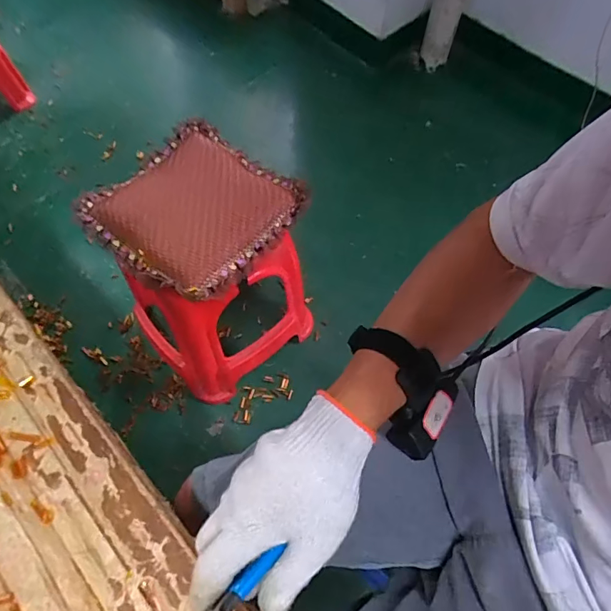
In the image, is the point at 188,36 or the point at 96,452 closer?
the point at 96,452

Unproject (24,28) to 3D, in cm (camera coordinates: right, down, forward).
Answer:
(-120.6, -119.0, 191.2)

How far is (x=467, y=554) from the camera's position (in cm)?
38.4

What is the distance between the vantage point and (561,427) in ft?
1.163

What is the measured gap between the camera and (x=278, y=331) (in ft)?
3.793

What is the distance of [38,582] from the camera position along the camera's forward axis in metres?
0.338

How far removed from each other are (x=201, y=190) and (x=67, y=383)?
1.807 feet

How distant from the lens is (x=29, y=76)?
172.0 centimetres

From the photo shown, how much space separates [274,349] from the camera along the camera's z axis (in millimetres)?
1166

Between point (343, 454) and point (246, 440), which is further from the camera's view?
point (246, 440)

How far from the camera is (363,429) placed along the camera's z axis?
0.992ft

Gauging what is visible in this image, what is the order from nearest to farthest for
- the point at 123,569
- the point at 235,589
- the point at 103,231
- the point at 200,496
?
the point at 235,589
the point at 123,569
the point at 200,496
the point at 103,231

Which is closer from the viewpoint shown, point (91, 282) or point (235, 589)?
point (235, 589)

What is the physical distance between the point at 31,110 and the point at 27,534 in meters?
1.870

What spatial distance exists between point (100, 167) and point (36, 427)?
4.811 ft

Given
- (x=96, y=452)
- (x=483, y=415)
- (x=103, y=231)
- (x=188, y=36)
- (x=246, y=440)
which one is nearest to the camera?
(x=96, y=452)

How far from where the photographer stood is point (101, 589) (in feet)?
1.107

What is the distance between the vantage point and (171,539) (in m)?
0.351

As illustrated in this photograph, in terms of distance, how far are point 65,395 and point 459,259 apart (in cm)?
36.8

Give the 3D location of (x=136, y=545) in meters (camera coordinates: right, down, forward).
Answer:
(-0.132, 0.188, 0.349)

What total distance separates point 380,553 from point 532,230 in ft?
1.097

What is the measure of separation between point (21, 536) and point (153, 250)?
52.3 cm

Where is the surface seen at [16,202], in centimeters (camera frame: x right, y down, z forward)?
(-100.1, -35.7, 154.1)
